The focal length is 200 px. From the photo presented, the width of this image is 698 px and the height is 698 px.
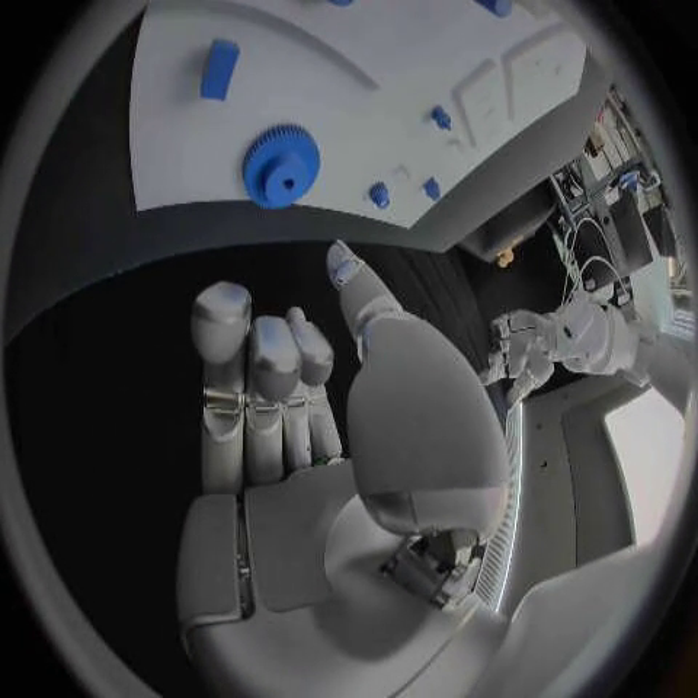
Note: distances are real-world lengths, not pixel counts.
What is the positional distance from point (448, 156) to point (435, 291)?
1444mm

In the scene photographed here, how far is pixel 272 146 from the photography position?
0.101m

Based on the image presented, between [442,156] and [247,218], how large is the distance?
240 millimetres

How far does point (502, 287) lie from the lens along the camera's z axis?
2.110m

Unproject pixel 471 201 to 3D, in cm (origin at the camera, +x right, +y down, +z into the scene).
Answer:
(29.1, -26.9, 34.1)

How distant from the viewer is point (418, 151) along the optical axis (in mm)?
168

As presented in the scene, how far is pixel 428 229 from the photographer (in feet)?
1.315

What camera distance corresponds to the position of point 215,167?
0.100 metres

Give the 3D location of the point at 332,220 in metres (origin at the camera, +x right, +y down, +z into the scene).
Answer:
(-0.015, -0.136, 0.237)

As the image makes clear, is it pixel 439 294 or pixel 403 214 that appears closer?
pixel 403 214

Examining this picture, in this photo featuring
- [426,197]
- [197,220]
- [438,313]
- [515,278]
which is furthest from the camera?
[515,278]

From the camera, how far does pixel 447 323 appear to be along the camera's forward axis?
4.772ft

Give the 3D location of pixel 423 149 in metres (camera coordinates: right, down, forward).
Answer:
(0.090, -0.180, 0.165)

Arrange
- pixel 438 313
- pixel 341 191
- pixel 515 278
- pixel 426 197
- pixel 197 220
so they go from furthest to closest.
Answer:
pixel 515 278 → pixel 438 313 → pixel 426 197 → pixel 341 191 → pixel 197 220

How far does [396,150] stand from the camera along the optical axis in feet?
0.522

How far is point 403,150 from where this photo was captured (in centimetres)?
16.2

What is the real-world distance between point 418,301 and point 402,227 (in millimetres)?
976

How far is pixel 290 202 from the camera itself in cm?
14.2

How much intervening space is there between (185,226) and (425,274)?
1584 mm

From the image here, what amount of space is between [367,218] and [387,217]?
0.125ft

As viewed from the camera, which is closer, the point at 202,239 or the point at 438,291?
the point at 202,239

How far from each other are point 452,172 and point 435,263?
1.667 meters

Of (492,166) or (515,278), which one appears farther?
(515,278)
